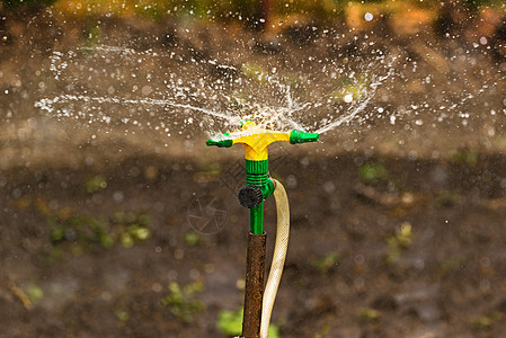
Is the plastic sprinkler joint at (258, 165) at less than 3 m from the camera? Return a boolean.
true
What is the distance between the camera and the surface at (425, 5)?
1.45 m
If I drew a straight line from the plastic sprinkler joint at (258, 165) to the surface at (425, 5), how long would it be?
0.46 m
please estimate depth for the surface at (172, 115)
1.51 m
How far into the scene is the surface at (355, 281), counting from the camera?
1.58 m
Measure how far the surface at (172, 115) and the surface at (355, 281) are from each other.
0.46 m
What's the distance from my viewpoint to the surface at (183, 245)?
1.57 m
